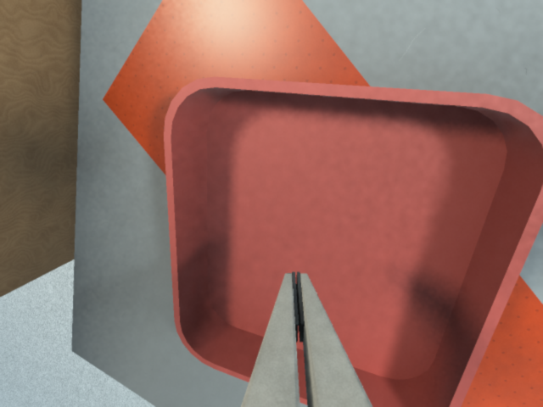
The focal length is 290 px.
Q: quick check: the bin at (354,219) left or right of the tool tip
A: right
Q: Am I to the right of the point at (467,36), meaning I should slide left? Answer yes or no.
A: no
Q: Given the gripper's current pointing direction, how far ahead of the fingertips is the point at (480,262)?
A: about 4.9 cm
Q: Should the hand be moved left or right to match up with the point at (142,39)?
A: left
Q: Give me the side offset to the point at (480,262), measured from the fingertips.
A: 14.4 cm to the right
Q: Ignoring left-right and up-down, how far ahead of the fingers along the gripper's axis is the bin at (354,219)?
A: about 9.7 cm
